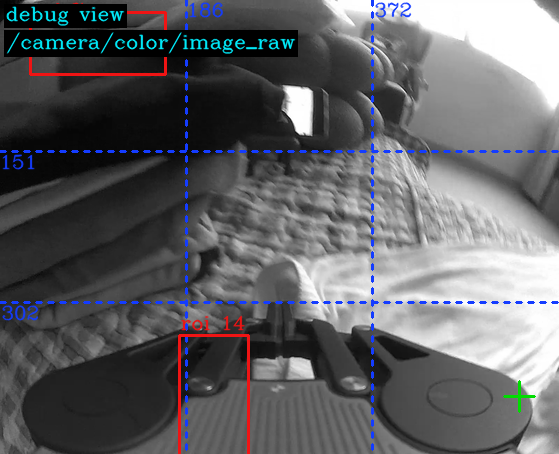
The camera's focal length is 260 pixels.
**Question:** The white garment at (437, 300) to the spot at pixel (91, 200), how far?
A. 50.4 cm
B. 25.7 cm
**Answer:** B

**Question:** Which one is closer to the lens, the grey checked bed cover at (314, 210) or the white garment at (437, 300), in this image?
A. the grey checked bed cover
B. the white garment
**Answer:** B

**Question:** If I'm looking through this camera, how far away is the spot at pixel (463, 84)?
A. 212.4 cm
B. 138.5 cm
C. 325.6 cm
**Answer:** B

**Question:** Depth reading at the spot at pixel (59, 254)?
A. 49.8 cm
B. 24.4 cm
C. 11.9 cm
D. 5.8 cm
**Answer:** C

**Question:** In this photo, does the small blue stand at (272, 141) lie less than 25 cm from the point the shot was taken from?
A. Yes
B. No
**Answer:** B

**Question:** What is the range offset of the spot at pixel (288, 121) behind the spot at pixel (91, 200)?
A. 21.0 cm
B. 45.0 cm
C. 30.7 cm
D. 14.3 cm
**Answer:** A

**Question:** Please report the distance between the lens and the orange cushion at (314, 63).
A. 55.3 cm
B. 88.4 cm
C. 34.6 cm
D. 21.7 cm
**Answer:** C

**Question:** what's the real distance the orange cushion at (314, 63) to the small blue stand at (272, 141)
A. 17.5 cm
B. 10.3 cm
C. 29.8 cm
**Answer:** A

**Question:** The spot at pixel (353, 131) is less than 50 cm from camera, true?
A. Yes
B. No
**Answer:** A

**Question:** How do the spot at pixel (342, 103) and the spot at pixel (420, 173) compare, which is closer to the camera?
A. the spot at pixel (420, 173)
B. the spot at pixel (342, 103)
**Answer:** B

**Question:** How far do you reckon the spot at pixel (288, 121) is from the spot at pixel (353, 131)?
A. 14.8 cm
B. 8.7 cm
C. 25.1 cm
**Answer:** A

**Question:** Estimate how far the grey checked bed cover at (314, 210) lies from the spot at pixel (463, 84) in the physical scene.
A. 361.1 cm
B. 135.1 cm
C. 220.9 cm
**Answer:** C

